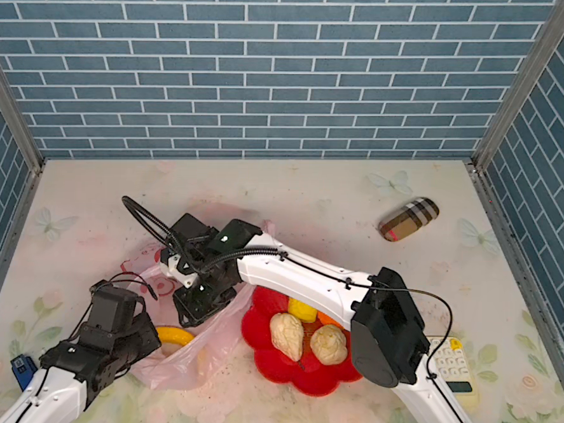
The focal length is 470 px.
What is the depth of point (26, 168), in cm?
124.7
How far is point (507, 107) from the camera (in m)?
1.119
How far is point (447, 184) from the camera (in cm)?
121.3
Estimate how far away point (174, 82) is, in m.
1.086
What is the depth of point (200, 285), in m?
0.757
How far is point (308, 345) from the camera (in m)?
0.888
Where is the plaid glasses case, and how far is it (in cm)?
(419, 211), 109.2 cm
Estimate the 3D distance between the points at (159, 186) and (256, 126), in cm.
28.9
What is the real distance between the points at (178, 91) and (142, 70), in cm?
9.6
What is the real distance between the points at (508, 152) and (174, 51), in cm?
84.9
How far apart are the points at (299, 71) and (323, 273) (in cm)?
60.3
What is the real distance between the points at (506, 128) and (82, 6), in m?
1.031
